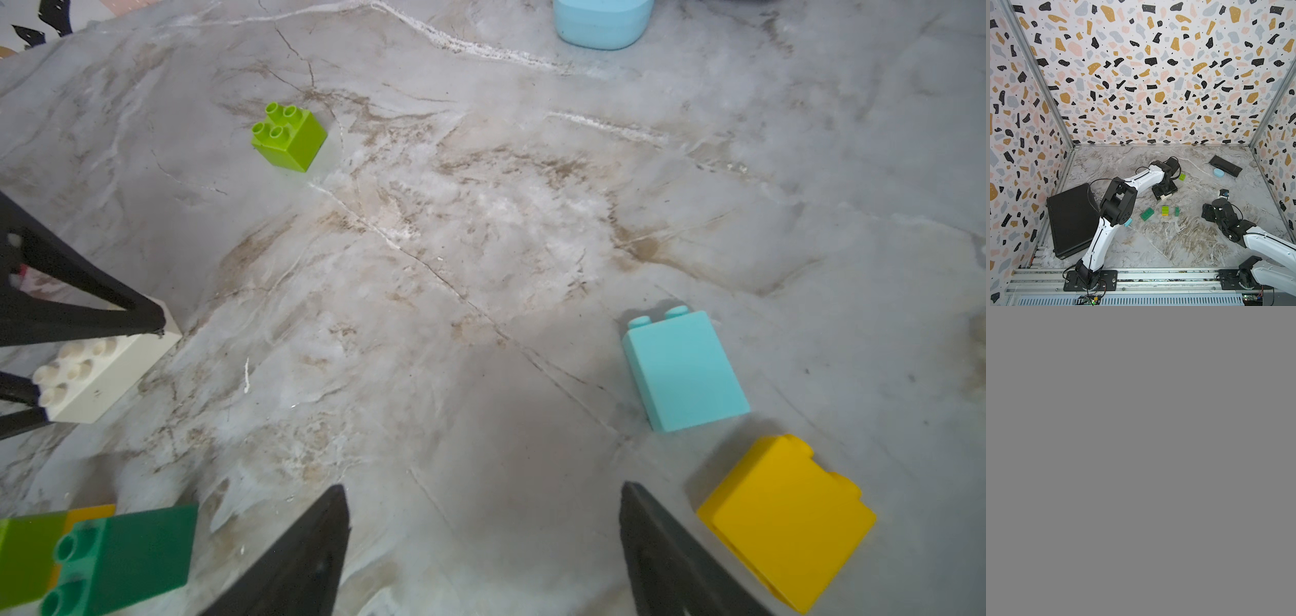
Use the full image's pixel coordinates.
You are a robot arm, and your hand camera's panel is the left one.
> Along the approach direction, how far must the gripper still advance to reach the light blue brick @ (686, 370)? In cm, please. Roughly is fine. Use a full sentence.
Along where the gripper points, the separation between its tips and the light blue brick @ (686, 370) is 5 centimeters.
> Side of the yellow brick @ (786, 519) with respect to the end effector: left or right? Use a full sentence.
From the hand's current position, the yellow brick @ (786, 519) is to the right.
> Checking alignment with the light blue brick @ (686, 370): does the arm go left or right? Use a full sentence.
To line up with the light blue brick @ (686, 370), the gripper must shift right.
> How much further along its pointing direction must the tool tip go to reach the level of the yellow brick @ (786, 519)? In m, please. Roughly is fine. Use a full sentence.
Projected onto the approach axis, the distance from the fingertips to the yellow brick @ (786, 519) comes to 0.01 meters.
